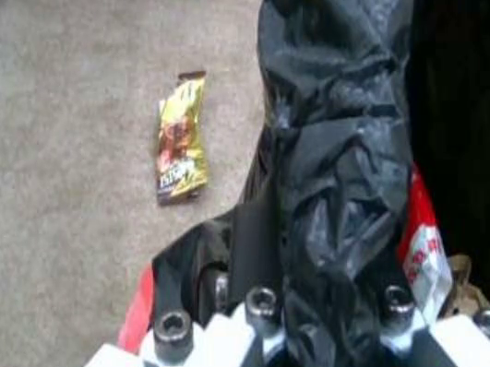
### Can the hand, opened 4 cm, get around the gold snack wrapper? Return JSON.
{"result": false}

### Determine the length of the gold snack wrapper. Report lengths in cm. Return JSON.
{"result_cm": 17.8}

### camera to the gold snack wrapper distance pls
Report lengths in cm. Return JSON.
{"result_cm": 68.2}

